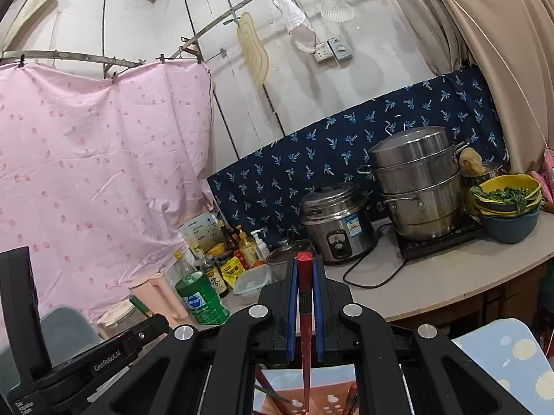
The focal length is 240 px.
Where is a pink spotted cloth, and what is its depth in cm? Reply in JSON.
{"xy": [107, 194], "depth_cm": 63.0}
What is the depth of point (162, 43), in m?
1.087
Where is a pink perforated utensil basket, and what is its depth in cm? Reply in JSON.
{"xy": [327, 402], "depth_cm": 27.9}
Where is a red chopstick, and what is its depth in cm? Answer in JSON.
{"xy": [305, 258], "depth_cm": 11.3}
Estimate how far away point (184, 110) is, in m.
1.027
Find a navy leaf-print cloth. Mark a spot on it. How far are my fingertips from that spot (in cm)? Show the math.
Where the fingertips would meet: pixel (308, 271), depth ~ 12.9 cm
Navy leaf-print cloth: pixel (260, 190), depth ~ 116.6 cm
Forward = object depth - fingertip depth = 116.6 - 12.9 = 103.7 cm
Right of the fingertips ~ -22.6 cm
Down from the fingertips ~ -10.8 cm
Straight-line distance = sqrt(forward**2 + right**2 + down**2) = sqrt(103.7**2 + (-22.6)**2 + (-10.8)**2) = 106.7 cm
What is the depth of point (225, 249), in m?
1.089
